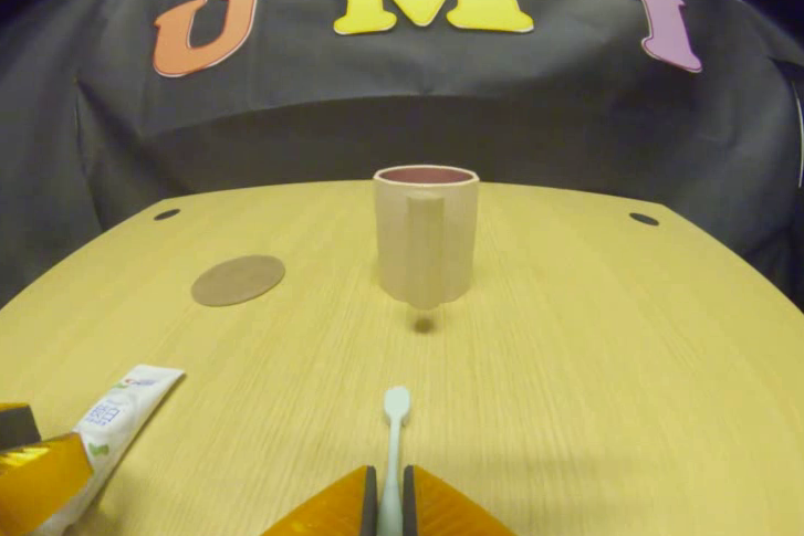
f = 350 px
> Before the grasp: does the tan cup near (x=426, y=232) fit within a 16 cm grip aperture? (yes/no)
yes
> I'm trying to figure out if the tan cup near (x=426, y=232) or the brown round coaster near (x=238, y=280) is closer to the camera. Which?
the tan cup
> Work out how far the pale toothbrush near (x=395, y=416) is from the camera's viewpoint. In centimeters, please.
17.9 cm
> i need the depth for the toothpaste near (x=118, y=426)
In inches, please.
6.2 in
